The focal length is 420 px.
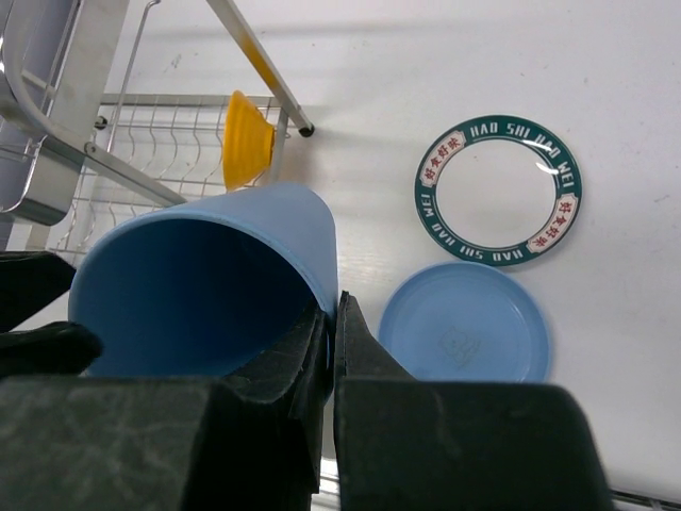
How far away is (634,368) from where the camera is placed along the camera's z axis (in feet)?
1.543

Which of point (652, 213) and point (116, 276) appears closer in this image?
point (116, 276)

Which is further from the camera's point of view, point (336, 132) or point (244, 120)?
point (336, 132)

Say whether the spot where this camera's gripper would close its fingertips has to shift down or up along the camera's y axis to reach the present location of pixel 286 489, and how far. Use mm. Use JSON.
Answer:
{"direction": "down", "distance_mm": 18}

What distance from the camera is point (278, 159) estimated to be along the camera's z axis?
0.562 metres

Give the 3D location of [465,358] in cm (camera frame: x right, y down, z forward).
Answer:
(14.2, 12.7, 50.7)

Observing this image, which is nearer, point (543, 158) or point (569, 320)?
point (569, 320)

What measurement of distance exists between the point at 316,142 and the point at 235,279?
436 millimetres

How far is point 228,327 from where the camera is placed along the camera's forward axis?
0.201 metres

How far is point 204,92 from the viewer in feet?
2.243

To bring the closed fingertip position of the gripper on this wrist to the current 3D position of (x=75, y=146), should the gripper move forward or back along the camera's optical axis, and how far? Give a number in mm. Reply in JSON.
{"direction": "forward", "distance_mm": 93}

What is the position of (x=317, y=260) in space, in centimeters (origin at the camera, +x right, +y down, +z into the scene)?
(-1.1, 0.2, 14.3)

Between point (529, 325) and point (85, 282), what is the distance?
0.472 metres

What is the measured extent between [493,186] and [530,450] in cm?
55.1

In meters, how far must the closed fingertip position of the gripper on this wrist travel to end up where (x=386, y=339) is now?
0.389

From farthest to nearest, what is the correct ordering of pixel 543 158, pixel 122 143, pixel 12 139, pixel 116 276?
pixel 122 143 > pixel 543 158 > pixel 12 139 > pixel 116 276

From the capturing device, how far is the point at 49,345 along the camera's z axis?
10.7 cm

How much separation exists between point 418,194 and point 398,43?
0.252 m

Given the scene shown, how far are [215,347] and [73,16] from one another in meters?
0.211

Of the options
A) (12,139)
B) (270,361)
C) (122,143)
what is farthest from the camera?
(122,143)

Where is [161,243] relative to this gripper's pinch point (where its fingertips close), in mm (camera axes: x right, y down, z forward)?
(-68, -22, 14)

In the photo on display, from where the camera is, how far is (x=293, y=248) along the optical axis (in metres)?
0.124

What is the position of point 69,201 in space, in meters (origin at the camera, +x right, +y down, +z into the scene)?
(-0.178, -0.033, 0.263)

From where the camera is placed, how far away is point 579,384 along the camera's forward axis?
0.479 meters

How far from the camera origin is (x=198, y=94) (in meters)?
0.686

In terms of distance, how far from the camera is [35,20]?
0.216m

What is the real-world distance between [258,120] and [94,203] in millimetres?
368
